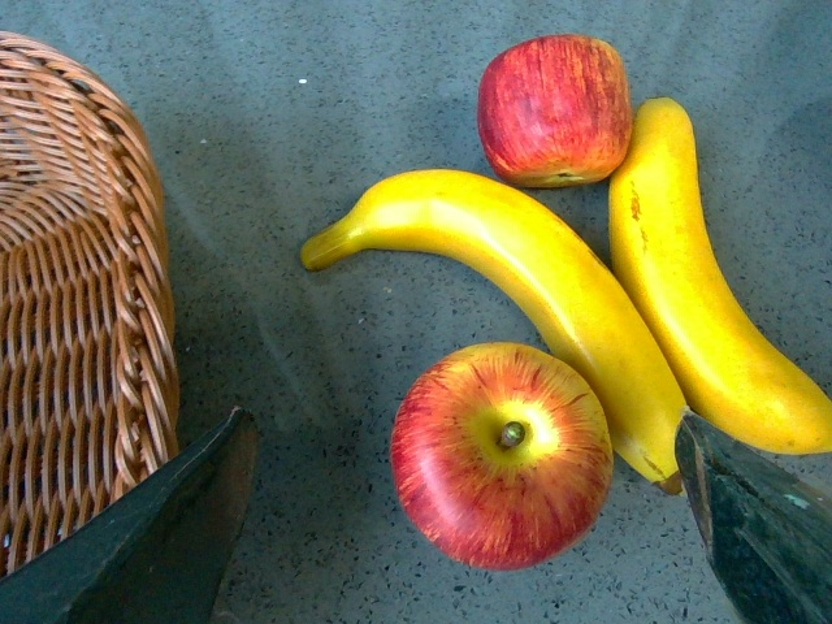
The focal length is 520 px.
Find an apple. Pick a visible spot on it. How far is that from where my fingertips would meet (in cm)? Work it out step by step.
Where the fingertips would meet: at (459, 428), depth ≈ 10.2 cm
Apple: at (501, 449), depth ≈ 15.7 cm
Ahead = object depth - fingertip depth = 15.7 - 10.2 = 5.5 cm
Right of the fingertips ≈ 1.7 cm
Down from the fingertips ≈ 1.8 cm
Distance = sqrt(ahead^2 + right^2 + down^2) = sqrt(5.5^2 + 1.7^2 + 1.8^2) = 6.0 cm
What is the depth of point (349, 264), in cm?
25.3
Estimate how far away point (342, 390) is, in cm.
22.6
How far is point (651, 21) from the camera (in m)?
0.34
